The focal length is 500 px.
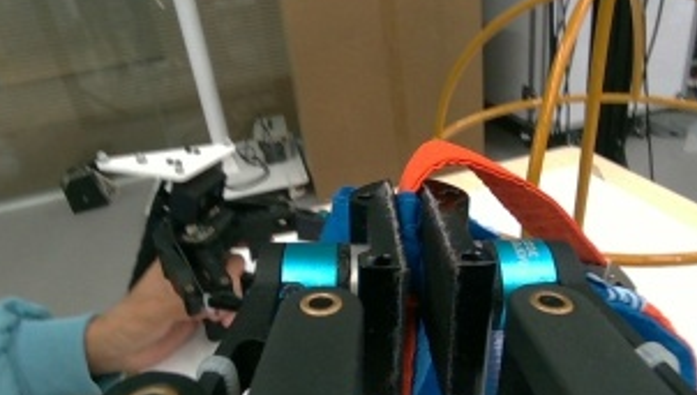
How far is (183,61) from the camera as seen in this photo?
7.621 feet

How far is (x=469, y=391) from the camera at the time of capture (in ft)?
0.285

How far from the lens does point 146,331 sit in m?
0.376

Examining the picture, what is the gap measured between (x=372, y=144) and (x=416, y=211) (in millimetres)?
1918

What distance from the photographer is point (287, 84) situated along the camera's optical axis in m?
2.408

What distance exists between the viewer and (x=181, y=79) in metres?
2.353

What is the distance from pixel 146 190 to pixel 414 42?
140.6 centimetres

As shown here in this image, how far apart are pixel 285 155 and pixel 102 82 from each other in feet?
2.931

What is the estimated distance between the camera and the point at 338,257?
0.285 ft

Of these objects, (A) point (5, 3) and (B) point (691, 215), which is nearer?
(B) point (691, 215)

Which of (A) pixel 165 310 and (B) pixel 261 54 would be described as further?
(B) pixel 261 54

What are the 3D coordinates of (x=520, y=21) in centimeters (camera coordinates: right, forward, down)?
(72.5, 211.2, -73.9)

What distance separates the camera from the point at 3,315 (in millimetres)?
382

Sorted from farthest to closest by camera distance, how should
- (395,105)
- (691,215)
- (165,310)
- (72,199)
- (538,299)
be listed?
(72,199) > (395,105) > (691,215) > (165,310) > (538,299)

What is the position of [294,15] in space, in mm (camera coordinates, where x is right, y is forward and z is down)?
(-187, 1743, -630)

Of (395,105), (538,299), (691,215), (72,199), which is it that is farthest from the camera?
(72,199)

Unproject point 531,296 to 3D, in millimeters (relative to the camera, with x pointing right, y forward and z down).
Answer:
(26, 70, 14)

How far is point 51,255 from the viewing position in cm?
193.4

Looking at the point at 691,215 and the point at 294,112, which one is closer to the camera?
the point at 691,215

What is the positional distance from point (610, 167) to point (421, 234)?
0.629 m

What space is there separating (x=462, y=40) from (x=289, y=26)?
2.179ft

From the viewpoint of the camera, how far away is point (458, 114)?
6.712 feet

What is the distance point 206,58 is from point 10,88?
96.5cm
